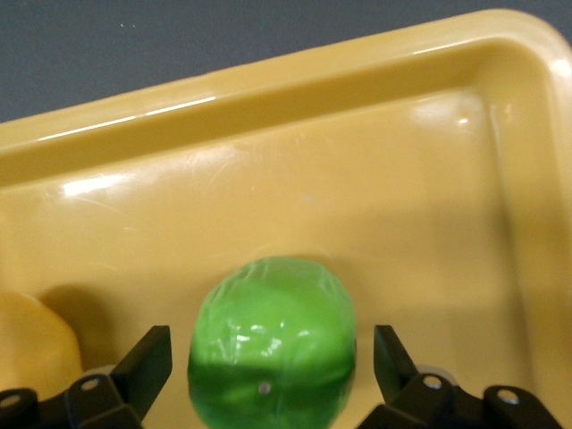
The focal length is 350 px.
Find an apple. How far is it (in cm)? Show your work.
Location: (273, 340)
Endpoints: (191, 343), (356, 343)
Size in pixels = 356 - 191 = 165 px
Actual size ~ 6.3 cm
Depth = focal length * actual size / size in pixels = 350 * 6.3 / 165 = 13.4 cm
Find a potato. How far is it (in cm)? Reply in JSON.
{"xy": [30, 349], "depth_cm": 14.4}
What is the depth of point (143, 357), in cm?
12.5
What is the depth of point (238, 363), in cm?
12.3
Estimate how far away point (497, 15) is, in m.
0.147
